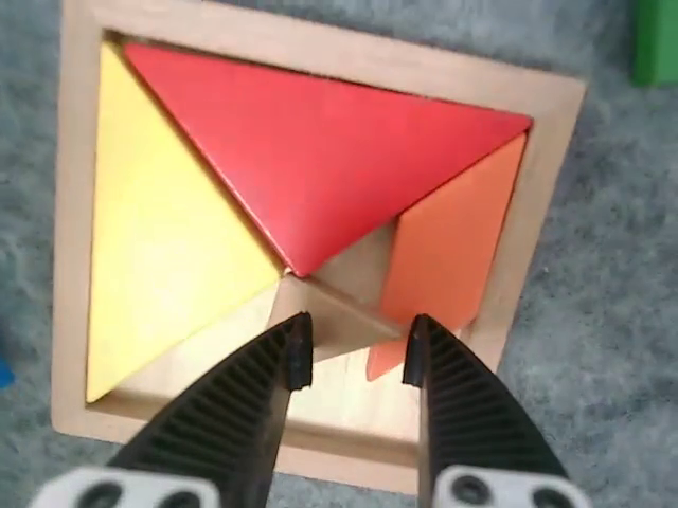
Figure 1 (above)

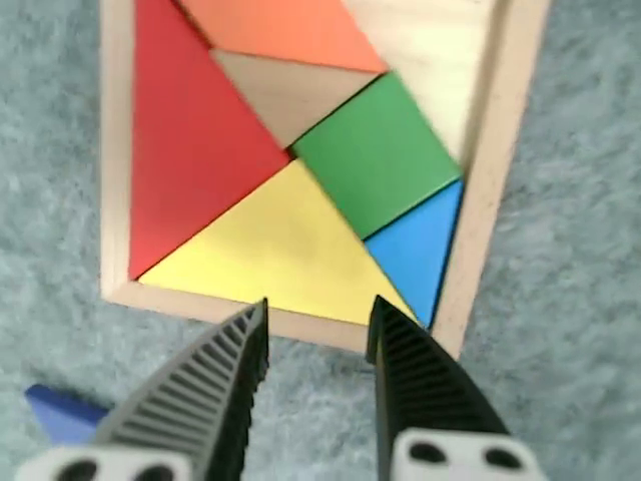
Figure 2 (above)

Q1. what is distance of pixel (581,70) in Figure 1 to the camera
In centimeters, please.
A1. 11.9 cm

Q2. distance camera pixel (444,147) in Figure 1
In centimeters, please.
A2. 11.5 cm

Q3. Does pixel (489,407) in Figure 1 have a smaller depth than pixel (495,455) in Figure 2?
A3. nope

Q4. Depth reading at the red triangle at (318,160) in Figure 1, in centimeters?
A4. 11.6 cm

